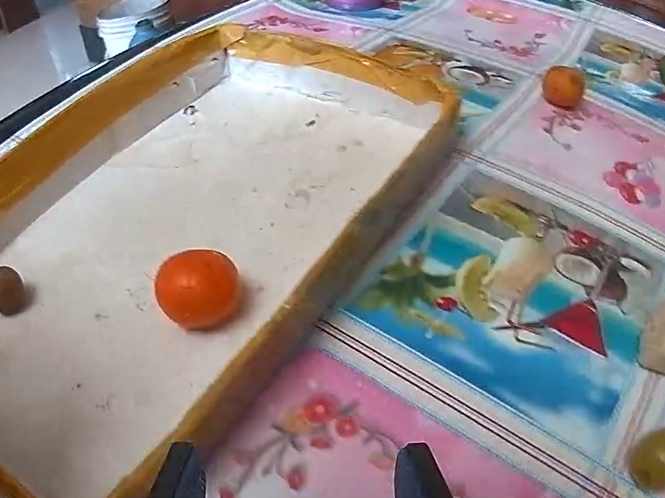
Question: Is the pixel column number of the tangerine at (198, 283) lower than that of the image's centre column?
Answer: Yes

Question: Were the photo reflected across its vertical midline, where would the tangerine at (198, 283) end up, left or right?
Answer: Right

